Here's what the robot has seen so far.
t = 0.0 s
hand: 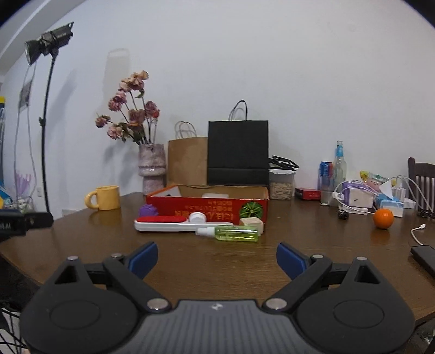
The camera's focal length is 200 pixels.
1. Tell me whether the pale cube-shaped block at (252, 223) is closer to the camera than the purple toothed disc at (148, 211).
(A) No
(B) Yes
(B) Yes
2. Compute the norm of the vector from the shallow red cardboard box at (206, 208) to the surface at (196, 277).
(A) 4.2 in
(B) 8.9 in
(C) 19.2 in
(B) 8.9 in
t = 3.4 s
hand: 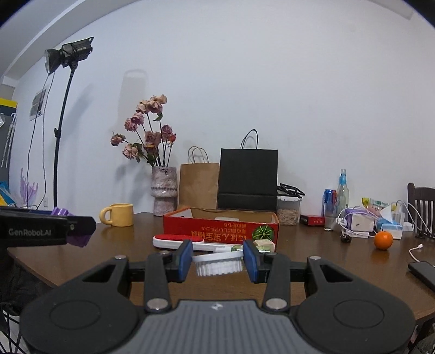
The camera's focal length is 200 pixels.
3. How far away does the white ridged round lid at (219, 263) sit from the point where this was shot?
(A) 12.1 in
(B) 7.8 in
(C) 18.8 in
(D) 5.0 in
(D) 5.0 in
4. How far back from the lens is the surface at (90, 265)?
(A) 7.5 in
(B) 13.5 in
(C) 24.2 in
(B) 13.5 in
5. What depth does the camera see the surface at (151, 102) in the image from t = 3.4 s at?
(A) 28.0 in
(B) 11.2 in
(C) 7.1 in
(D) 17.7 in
(A) 28.0 in
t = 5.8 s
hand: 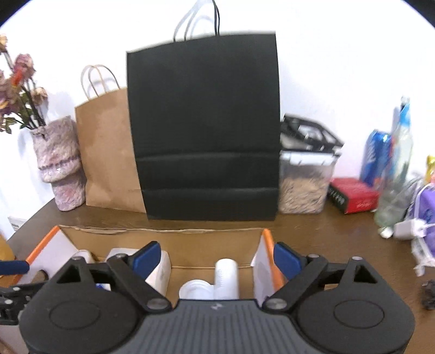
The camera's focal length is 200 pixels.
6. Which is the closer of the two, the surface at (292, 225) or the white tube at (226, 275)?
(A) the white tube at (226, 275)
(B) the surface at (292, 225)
(A) the white tube at (226, 275)
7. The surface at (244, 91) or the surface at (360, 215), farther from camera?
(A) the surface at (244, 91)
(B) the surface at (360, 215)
(B) the surface at (360, 215)
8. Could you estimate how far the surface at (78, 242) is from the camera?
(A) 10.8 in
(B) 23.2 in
(A) 10.8 in
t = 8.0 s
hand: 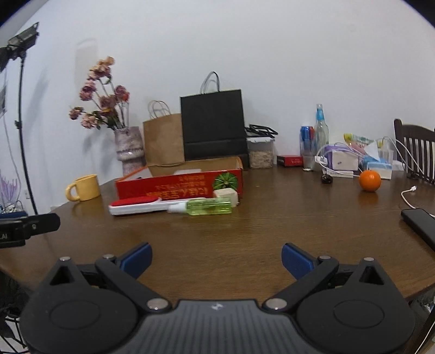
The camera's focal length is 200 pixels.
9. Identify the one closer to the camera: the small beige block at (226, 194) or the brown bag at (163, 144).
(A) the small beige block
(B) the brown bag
(A) the small beige block
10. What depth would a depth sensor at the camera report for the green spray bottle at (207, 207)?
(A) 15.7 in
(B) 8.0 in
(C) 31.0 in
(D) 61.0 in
(A) 15.7 in
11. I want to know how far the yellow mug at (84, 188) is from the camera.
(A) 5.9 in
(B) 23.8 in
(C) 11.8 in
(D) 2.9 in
(B) 23.8 in
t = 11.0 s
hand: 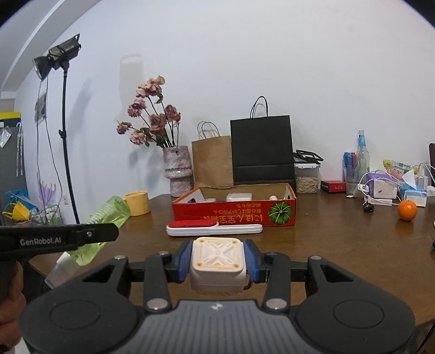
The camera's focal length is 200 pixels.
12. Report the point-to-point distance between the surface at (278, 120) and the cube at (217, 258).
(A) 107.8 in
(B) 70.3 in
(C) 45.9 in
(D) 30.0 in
(D) 30.0 in
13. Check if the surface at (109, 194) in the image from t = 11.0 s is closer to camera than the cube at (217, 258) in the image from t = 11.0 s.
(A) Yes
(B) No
(B) No
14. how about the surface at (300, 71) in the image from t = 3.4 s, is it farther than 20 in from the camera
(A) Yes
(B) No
(A) Yes
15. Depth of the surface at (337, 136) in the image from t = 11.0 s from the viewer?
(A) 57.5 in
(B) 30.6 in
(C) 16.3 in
(B) 30.6 in
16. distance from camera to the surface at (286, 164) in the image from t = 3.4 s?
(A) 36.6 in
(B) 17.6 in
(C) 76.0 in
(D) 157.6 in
(A) 36.6 in
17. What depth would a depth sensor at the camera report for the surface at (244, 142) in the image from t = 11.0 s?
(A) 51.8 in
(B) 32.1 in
(B) 32.1 in
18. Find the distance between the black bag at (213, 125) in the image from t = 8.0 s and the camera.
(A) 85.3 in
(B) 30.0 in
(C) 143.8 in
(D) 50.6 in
(B) 30.0 in
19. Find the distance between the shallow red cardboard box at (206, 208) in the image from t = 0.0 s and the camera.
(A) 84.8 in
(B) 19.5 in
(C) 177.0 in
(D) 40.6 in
(B) 19.5 in
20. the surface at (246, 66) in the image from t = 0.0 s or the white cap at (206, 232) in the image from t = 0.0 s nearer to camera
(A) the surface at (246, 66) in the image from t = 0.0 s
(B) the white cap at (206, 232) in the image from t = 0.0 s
(B) the white cap at (206, 232) in the image from t = 0.0 s
